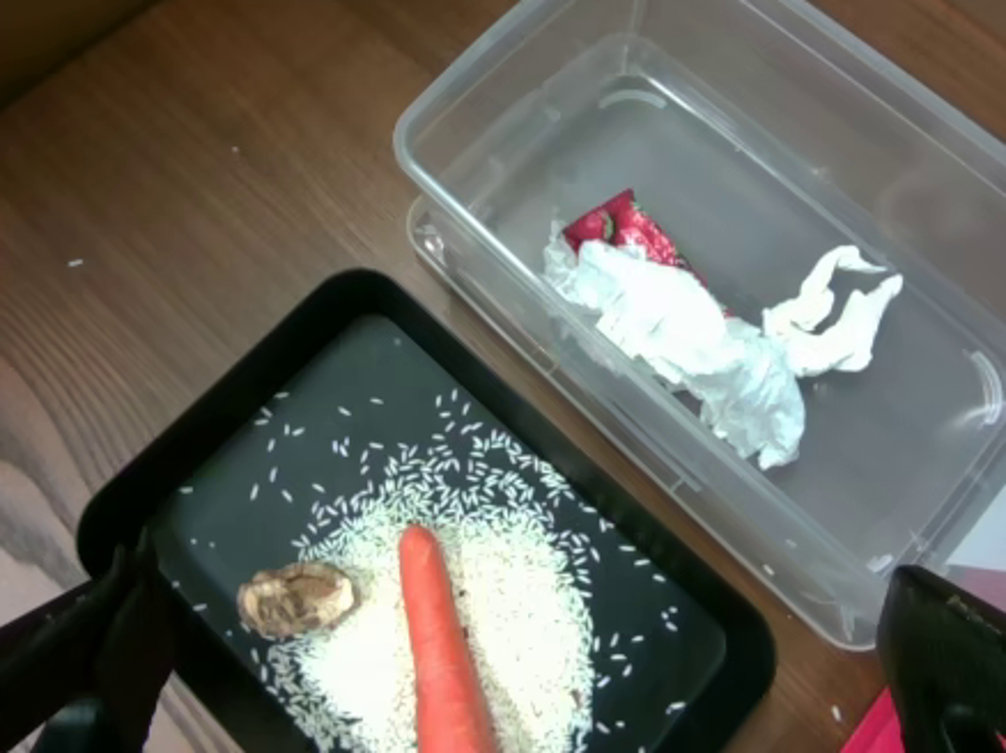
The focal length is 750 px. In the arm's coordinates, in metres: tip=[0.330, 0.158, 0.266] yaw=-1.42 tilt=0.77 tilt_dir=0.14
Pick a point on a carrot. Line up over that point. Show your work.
Carrot: at (455, 705)
Going straight down, the gripper lands at: (510, 591)
Error right in the picture ≈ -0.022 m
Error up in the picture ≈ -0.047 m
Picture right, in the arm's axes = (cos(yaw), sin(yaw)) = (cos(-1.42), sin(-1.42)) = (0.150, -0.989)
Picture up, in the arm's axes = (-sin(yaw), cos(yaw)) = (0.989, 0.150)
Move = error right × picture right + error up × picture up = -0.022 × (0.150, -0.989) + (-0.047) × (0.989, 0.150) = (-0.050, 0.015) m
Goal = tip + move = (0.330, 0.158) + (-0.050, 0.015) = (0.280, 0.173) m
Length of the move = √((-0.050)² + 0.015²) = 0.052 m
Lined up to begin with (within 0.02 m)? 0.052 ≥ 0.02, so no
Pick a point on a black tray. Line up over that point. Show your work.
Black tray: at (357, 350)
Going straight down, the gripper lands at: (510, 591)
Error right in the picture ≈ -0.083 m
Error up in the picture ≈ 0.119 m
Picture right, in the arm's axes = (cos(yaw), sin(yaw)) = (cos(-1.42), sin(-1.42)) = (0.150, -0.989)
Picture up, in the arm's axes = (-sin(yaw), cos(yaw)) = (0.989, 0.150)
Move = error right × picture right + error up × picture up = -0.083 × (0.150, -0.989) + 0.119 × (0.989, 0.150) = (0.105, 0.100) m
Goal = tip + move = (0.330, 0.158) + (0.105, 0.100) = (0.435, 0.258) m
Length of the move = √(0.105² + 0.100²) = 0.145 m
Lined up to begin with (within 0.02 m)? 0.145 ≥ 0.02, so no
